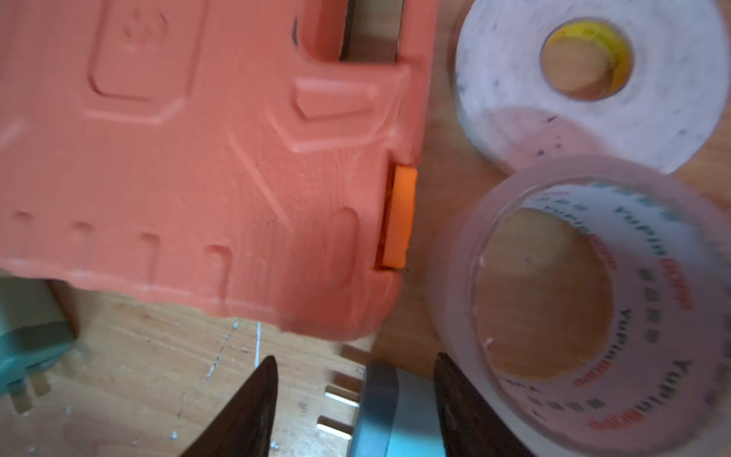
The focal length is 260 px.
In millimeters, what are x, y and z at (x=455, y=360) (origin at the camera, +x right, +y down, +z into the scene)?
(34, 44, 88)

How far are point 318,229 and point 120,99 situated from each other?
0.292 ft

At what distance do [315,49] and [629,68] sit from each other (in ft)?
0.481

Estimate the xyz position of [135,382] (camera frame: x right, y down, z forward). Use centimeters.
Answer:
(-12.2, 8.2, 14.0)

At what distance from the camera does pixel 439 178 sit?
13.2 centimetres

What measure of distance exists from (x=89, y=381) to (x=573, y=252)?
26.3cm

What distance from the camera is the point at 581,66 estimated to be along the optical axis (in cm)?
12.5

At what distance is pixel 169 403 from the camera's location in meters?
0.137

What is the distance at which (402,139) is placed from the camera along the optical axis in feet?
0.274

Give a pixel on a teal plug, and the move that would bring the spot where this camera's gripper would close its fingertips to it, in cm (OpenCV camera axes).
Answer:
(379, 415), offset (0.8, 2.1, 0.7)

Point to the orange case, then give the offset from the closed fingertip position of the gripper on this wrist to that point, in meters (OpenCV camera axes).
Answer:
(198, 158), offset (-0.056, -0.071, -0.006)

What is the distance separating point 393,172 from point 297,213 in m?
0.034

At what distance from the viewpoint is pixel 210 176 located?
0.088 m

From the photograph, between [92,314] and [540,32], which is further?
[92,314]

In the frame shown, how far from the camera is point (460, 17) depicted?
0.454ft

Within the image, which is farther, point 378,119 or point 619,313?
point 619,313

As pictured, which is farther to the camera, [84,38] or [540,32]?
[540,32]

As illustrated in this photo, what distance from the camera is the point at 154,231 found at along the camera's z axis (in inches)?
3.47

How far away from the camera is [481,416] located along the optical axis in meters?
0.066
